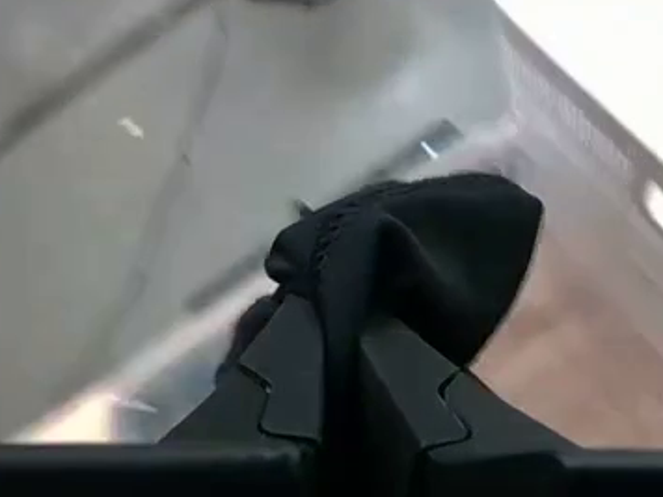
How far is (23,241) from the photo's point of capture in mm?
1623

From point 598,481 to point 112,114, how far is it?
182.8cm

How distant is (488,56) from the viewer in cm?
144.3

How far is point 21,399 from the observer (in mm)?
1451

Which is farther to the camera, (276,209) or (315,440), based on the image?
(276,209)

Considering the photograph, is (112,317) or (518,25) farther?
(112,317)

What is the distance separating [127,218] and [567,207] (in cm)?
138.5

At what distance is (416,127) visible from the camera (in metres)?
1.428

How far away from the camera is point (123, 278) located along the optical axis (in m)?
1.494

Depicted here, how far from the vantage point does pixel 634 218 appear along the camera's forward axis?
0.857ft

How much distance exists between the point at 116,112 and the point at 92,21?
0.407m

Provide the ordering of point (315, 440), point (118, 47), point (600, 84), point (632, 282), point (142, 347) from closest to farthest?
point (315, 440), point (600, 84), point (632, 282), point (142, 347), point (118, 47)

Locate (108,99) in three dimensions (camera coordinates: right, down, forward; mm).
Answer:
(-661, -442, 1720)

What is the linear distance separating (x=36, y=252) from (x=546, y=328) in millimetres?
1529

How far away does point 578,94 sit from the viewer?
0.738 ft

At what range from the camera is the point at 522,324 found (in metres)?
0.408

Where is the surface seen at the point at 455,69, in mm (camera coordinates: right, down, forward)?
(292, -427, 1455)
